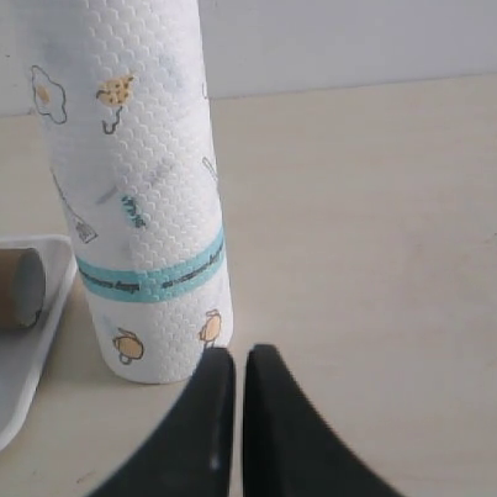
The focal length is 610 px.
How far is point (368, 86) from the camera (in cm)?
67.5
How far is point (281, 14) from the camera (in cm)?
62.8
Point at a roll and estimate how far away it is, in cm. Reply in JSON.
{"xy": [107, 25], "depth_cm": 23.7}
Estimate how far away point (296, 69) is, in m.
0.663
